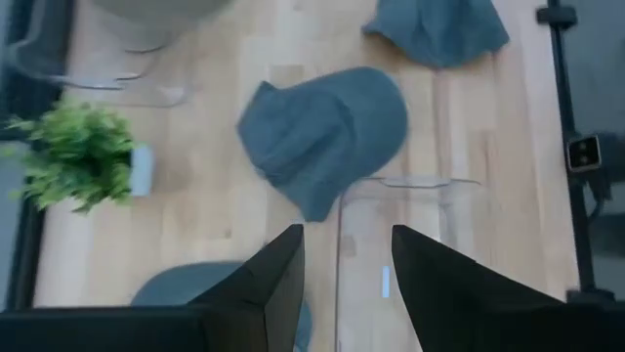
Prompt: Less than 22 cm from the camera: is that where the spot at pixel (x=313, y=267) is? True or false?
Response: False

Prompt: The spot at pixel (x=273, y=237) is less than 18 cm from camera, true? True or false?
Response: False

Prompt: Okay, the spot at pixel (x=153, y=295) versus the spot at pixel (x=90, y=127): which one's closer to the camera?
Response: The spot at pixel (x=90, y=127)

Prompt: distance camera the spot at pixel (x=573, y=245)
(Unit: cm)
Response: 42.6 cm

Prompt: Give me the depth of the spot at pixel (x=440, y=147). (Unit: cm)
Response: 44.8 cm

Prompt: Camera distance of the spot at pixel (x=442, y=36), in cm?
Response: 44.3 cm

